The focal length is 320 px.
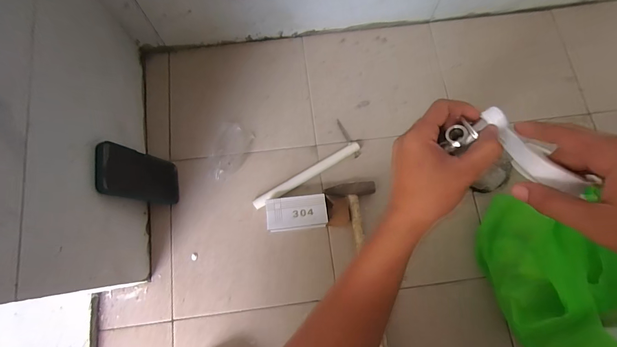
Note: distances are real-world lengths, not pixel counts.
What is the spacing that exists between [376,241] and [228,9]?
0.526 metres

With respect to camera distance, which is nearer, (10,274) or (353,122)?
(10,274)

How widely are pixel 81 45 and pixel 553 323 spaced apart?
0.752m

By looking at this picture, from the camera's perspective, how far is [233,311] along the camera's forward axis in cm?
57.8

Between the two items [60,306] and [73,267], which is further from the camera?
[60,306]

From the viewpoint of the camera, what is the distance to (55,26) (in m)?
0.422

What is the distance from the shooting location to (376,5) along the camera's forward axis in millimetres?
662

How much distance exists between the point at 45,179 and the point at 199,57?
1.384 feet

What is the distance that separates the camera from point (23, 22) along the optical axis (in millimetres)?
372

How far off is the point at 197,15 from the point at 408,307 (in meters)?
0.673

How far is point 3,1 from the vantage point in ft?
1.153

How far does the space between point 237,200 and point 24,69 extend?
35.8 centimetres

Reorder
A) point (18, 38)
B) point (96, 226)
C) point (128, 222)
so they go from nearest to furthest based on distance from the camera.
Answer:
1. point (18, 38)
2. point (96, 226)
3. point (128, 222)

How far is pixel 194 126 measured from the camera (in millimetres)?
644

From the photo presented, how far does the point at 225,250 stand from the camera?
604 millimetres

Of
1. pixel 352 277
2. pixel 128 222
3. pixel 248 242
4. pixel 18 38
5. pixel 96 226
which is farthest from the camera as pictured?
pixel 248 242

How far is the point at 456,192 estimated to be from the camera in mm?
295

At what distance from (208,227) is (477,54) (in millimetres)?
692

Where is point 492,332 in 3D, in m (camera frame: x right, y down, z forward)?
(0.334, 0.288, 0.577)

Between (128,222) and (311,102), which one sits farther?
(311,102)

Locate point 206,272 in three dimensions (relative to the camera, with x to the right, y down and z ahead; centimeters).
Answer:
(-19.1, 18.4, 59.2)

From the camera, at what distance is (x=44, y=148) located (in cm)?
37.6

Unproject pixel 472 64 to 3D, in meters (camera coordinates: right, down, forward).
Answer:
(0.368, -0.245, 0.711)
